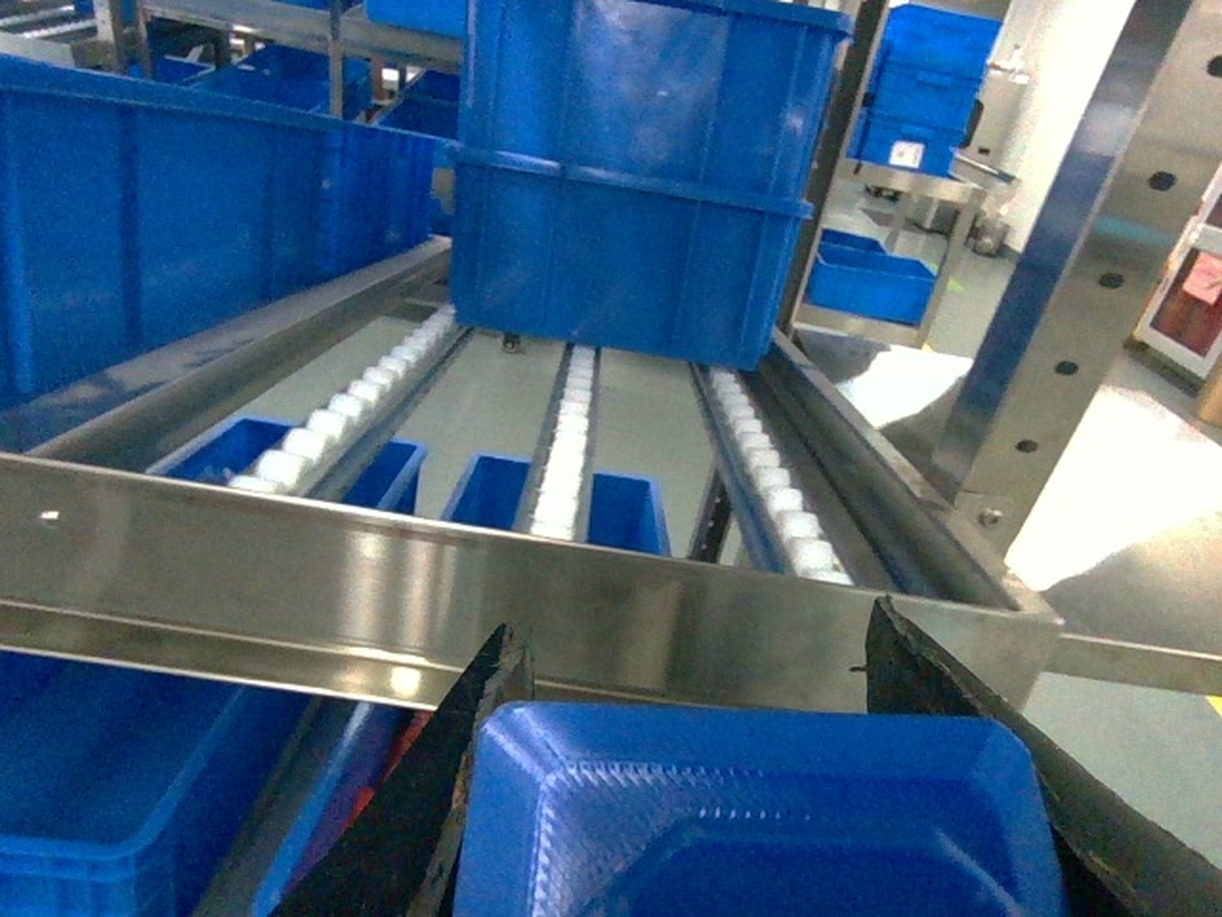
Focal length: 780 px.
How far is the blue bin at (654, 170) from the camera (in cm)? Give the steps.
Actual size ≈ 31.5 cm
Edge pixels: (459, 141), (801, 192)
Size in the image = √((801 - 459)² + (192 - 141)²) = 346 px
Depth = focal length × actual size / size in the image = 780 × 31.5 / 346 = 71.0 cm
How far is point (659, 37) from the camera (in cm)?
67.0
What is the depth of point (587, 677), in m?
0.35
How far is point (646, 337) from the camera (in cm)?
77.4
